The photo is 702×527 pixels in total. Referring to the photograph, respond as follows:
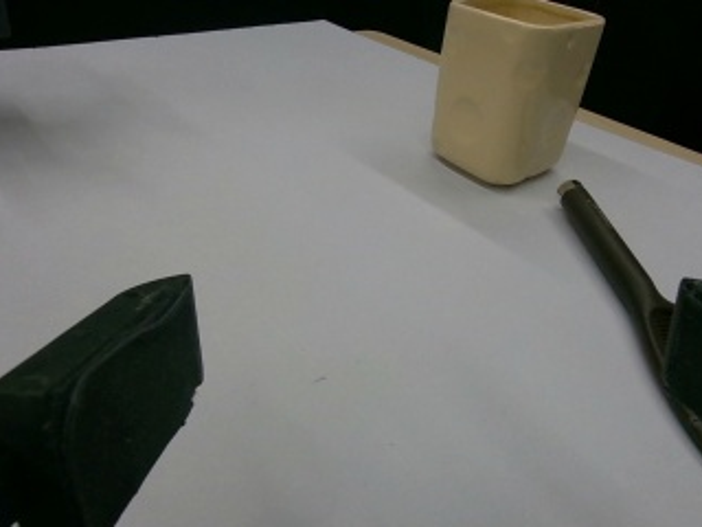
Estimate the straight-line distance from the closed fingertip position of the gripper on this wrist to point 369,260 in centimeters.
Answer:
15.9

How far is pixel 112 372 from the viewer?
64mm

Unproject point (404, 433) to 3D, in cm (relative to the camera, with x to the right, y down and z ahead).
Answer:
(2.1, 6.7, 18.6)

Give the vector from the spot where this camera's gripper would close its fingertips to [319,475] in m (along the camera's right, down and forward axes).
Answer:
(-0.029, 0.070, 0.061)

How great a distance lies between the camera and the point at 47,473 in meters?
0.057

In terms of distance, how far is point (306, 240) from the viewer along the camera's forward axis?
283 millimetres

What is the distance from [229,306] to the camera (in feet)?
0.780

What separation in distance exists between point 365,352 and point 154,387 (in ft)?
0.492

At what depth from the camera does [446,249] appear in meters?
0.280

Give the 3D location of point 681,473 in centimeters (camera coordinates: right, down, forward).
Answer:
(12.7, 8.1, 17.3)

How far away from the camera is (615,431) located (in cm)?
18.7

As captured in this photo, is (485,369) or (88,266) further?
(88,266)

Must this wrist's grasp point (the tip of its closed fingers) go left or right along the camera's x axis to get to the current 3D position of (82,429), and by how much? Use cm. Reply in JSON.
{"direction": "left", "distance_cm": 5.0}

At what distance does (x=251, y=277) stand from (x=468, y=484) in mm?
146

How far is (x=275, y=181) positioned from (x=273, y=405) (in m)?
0.181

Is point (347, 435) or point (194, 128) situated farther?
point (194, 128)

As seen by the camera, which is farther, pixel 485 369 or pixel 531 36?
pixel 531 36

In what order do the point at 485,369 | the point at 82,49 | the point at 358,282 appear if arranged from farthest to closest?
the point at 82,49 → the point at 358,282 → the point at 485,369

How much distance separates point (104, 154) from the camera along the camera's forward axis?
35.3 cm

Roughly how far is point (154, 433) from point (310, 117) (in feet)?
1.253

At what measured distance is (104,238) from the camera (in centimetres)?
27.7

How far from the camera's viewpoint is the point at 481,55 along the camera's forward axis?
0.293m

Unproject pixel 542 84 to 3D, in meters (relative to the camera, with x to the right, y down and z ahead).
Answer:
(0.119, -0.111, 0.285)

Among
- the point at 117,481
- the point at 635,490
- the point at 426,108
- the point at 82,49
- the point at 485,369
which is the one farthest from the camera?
the point at 82,49

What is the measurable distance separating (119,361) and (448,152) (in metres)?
0.316

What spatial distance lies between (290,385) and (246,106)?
310 millimetres

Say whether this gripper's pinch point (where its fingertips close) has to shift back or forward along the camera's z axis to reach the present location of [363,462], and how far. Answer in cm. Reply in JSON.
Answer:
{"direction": "forward", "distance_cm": 6.5}
